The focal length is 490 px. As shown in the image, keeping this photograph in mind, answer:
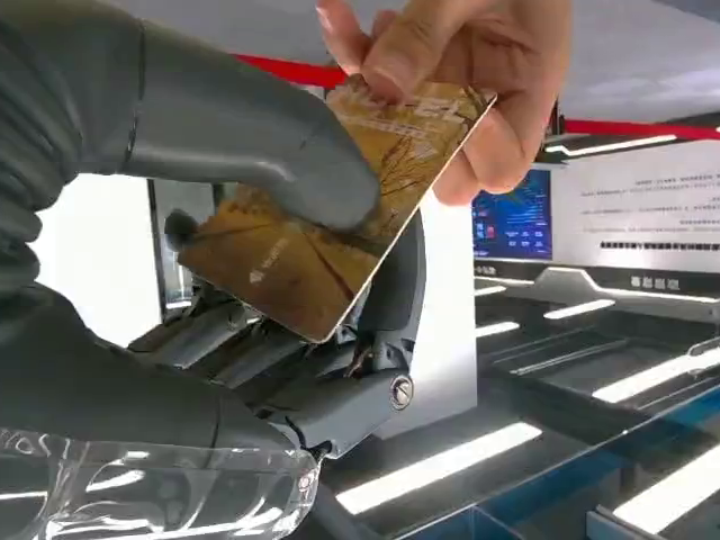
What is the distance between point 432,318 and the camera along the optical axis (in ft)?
10.87

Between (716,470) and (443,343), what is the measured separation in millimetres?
1641

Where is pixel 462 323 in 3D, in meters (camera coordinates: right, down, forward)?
(0.742, 0.385, 3.483)

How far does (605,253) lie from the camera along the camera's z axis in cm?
597.7

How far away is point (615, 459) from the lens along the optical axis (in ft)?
7.90

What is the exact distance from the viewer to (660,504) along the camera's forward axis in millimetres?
2087

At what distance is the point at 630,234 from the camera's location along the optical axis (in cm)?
582.8

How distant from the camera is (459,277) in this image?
3.49 meters

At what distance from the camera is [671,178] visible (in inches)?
222.74

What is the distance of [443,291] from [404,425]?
3.095ft

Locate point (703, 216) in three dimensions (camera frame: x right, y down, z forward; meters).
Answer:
(3.897, -0.607, 5.374)

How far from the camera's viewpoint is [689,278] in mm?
5357

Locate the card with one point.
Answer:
[327,242]
